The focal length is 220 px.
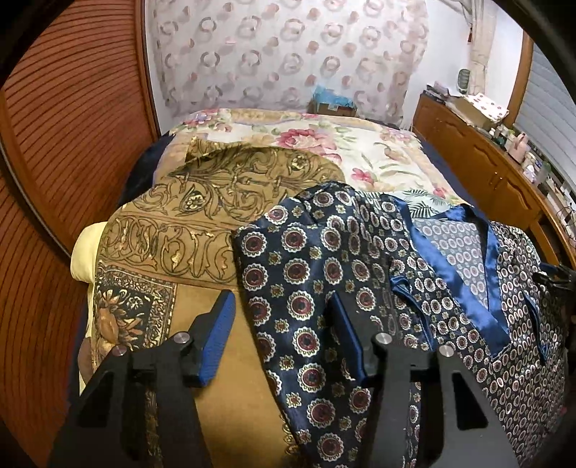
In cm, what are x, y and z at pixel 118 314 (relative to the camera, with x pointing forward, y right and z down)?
(8.7, -8.3, 3.7)

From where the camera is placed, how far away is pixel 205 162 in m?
0.146

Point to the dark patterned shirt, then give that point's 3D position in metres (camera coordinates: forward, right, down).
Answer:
[468,288], at (0.186, 0.217, 0.054)

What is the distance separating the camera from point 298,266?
11.6 cm

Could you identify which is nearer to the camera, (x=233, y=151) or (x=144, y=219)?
(x=144, y=219)

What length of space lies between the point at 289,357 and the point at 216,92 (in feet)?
6.422

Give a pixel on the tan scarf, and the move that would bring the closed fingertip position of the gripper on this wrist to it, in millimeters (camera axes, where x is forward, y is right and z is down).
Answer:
(216,202), offset (8, -42, -61)

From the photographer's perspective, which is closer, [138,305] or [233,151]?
[138,305]

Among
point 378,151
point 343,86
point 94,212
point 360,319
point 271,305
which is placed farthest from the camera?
point 343,86

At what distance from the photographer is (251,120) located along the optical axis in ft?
3.132

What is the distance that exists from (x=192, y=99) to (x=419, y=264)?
199.5 cm

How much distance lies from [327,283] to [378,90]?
6.815 feet

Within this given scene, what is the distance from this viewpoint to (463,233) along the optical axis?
0.792ft

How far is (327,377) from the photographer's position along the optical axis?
0.096m

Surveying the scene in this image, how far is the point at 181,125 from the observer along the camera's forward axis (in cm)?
86.7

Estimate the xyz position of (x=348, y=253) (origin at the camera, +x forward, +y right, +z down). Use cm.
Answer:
(13.7, 4.2, 0.7)

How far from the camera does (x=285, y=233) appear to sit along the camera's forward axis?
12.3cm

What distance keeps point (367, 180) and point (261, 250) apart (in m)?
0.715

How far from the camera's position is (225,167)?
0.151m
